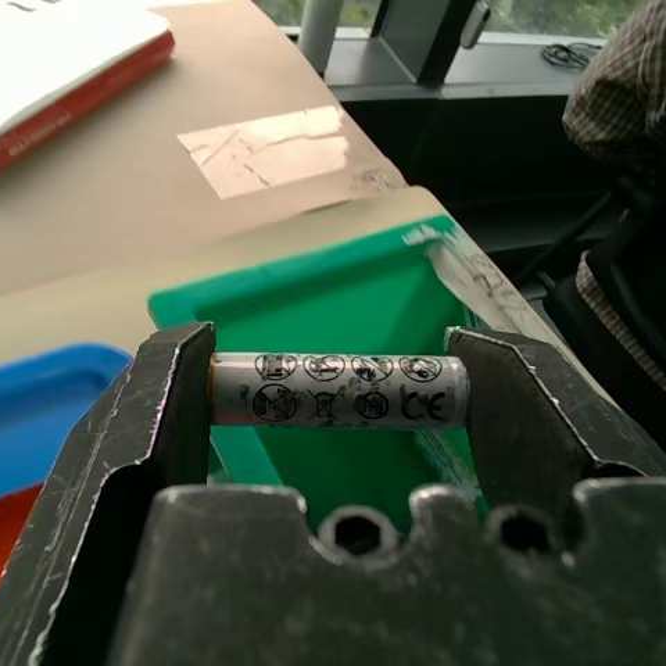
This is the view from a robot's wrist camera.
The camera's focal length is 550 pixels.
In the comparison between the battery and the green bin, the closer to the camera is the battery.
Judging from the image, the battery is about 0.046 meters long.
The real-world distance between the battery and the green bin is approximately 0.097 meters.
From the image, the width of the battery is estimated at 0.013 meters.
